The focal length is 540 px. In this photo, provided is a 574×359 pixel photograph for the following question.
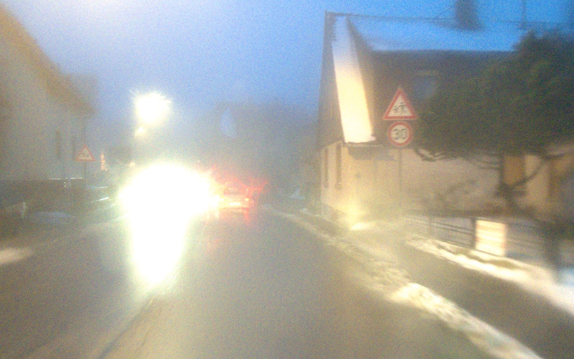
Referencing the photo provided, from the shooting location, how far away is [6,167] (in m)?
22.6

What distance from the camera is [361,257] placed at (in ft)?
35.6

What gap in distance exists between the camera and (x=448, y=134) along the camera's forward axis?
1133 centimetres

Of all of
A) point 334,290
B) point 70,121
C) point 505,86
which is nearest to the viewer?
point 334,290

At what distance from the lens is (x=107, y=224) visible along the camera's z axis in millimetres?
19220

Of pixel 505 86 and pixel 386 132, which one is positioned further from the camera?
pixel 386 132

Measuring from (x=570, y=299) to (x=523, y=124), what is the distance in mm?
4065

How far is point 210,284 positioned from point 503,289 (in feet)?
13.8

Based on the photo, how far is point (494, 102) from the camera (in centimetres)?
996

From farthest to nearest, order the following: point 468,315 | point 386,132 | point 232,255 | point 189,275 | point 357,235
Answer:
1. point 357,235
2. point 386,132
3. point 232,255
4. point 189,275
5. point 468,315

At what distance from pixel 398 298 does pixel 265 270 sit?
3.00m

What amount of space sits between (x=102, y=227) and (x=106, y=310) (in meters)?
12.3

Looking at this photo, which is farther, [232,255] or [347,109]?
[347,109]

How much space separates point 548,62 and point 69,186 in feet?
76.2

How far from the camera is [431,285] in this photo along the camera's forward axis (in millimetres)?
7431

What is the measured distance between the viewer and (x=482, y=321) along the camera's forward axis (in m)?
5.84

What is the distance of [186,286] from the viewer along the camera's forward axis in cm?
816

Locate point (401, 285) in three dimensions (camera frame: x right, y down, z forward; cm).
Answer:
(168, 148, 785)

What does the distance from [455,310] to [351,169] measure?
405 inches

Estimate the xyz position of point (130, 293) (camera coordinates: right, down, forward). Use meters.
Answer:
(-2.20, 1.53, 7.68)

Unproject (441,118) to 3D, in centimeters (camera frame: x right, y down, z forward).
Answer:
(372, -141, 1289)

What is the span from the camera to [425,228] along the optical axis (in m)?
13.1
